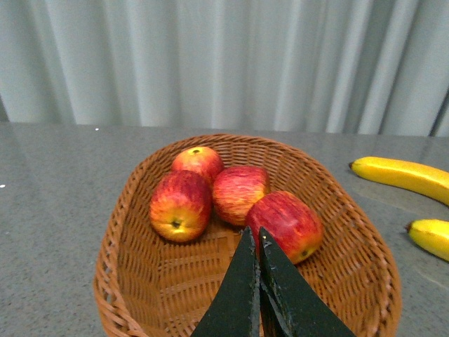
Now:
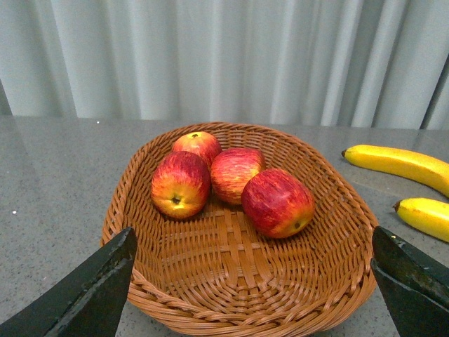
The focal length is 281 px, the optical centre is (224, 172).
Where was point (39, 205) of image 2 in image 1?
[34, 224]
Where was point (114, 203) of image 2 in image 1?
[109, 231]
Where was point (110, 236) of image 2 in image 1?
[104, 272]
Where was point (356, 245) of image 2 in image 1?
[369, 281]
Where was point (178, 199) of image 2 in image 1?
[178, 223]
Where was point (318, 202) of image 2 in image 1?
[326, 225]
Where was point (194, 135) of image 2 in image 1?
[195, 151]
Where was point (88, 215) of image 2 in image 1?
[84, 236]
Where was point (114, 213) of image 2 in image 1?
[109, 243]
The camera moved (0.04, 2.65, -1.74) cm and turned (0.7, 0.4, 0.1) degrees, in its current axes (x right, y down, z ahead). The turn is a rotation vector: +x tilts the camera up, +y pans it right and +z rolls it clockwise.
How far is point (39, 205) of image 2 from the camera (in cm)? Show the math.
Match in image 1: (34, 224)
Lens distortion: small
Corrected for the turn = (34, 224) rotated by (-0.7, -0.4, -0.1) degrees = (31, 228)
Shift in y = 228 - 205 = 23 px
Pixels from centre = 228 - 172 = 56 px
Depth = (focal length * move down - pixels from centre * move ahead) / shift = (281 * 2.65 - 56 * (-1.74)) / 23 = (744.65 - (-97.44)) / 23 = 842.09 / 23 = 36.6 cm
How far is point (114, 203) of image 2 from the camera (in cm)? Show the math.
Match in image 1: (109, 231)
Lens distortion: small
Corrected for the turn = (109, 231) rotated by (-0.7, -0.4, -0.1) degrees = (107, 235)
Shift in y = 235 - 203 = 32 px
Pixels from centre = 235 - 172 = 63 px
Depth = (focal length * move down - pixels from centre * move ahead) / shift = (281 * 2.65 - 63 * (-1.74)) / 32 = (744.65 - (-109.62)) / 32 = 854.27 / 32 = 26.7 cm
